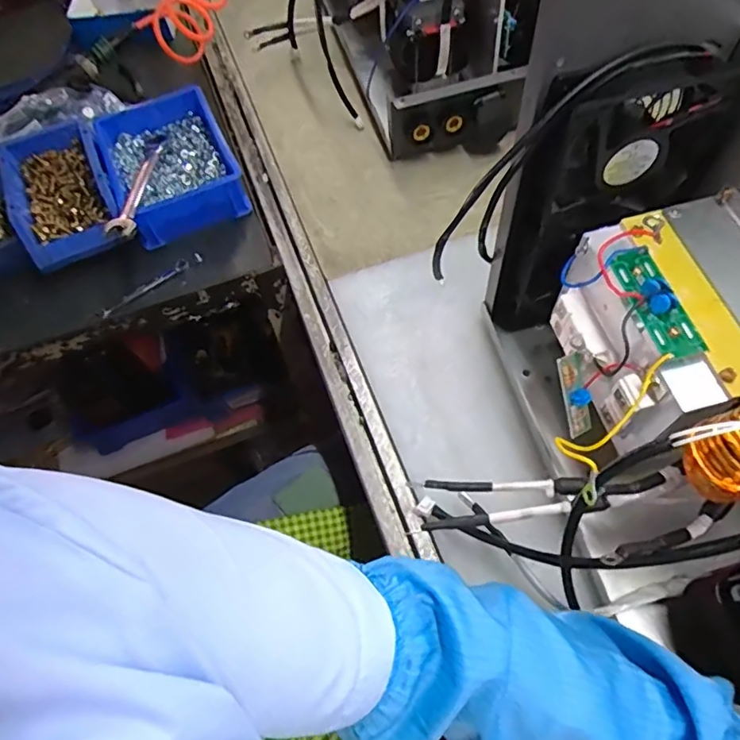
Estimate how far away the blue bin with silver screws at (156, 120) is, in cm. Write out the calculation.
Edge pixels: (147, 101), (195, 231)
True size ≈ 18.3 cm
Size in the image = sqrt((195 - 147)^2 + (231 - 101)^2) = 139 px
Focal length ≈ 540 px
Depth = focal length * true size / size in the image = 540 * 18.3 / 139 = 71.1 cm
